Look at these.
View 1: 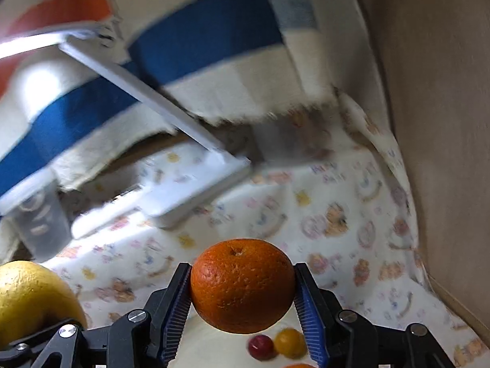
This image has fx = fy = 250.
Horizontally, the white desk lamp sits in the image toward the left.
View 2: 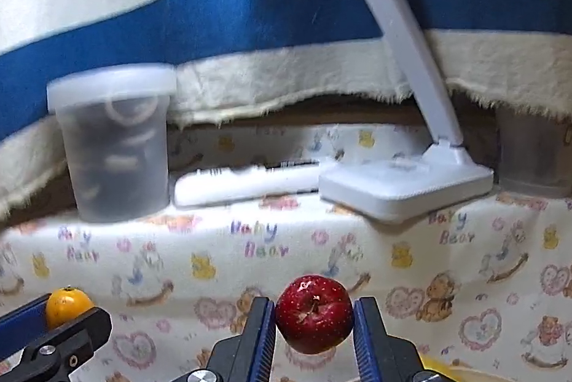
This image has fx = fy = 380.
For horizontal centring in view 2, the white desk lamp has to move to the left.
